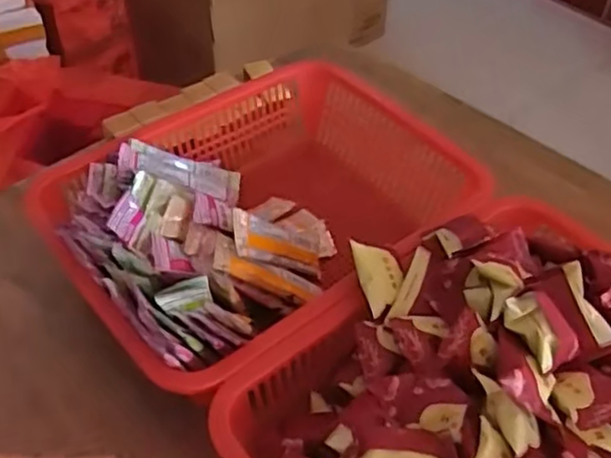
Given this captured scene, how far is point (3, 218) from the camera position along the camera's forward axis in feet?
2.320

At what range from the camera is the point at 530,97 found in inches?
94.42

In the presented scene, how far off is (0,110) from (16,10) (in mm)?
329

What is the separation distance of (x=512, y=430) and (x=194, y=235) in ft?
1.074

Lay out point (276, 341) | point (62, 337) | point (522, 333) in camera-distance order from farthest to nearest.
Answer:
point (62, 337), point (276, 341), point (522, 333)

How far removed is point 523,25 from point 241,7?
113.8 centimetres

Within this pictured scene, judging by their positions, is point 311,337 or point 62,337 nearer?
point 311,337

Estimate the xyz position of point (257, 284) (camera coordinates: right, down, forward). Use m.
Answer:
(-0.045, 0.051, 0.614)

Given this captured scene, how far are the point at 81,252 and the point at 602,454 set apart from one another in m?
0.416

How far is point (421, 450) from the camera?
0.442 meters

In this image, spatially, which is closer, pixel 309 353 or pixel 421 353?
pixel 421 353

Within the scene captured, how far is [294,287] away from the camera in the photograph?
2.119 ft

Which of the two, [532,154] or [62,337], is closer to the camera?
[62,337]

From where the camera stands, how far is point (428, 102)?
0.896m

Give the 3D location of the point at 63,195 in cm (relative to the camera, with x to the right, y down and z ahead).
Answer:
(-22.8, -3.1, 62.9)

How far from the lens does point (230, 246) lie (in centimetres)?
60.9

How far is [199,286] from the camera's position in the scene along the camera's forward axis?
1.724ft

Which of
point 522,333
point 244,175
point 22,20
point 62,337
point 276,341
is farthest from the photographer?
point 22,20

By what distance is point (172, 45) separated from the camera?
197.9 centimetres

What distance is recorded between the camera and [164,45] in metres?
1.981

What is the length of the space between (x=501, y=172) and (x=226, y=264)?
411mm

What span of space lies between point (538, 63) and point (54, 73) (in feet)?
5.403

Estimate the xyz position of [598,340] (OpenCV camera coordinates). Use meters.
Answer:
(0.215, 0.082, 0.486)
